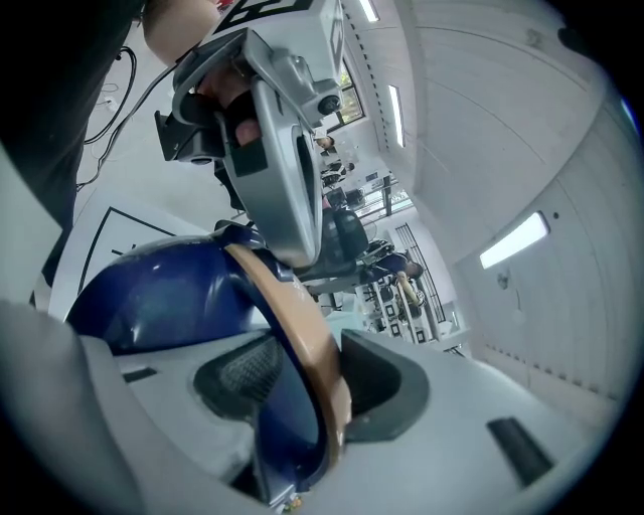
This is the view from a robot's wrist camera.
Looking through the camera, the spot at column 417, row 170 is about 2.44 meters away.
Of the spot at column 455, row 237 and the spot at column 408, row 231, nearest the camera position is the spot at column 455, row 237.
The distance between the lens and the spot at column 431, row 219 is 2.78 meters.
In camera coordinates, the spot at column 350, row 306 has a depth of 2.06 meters.
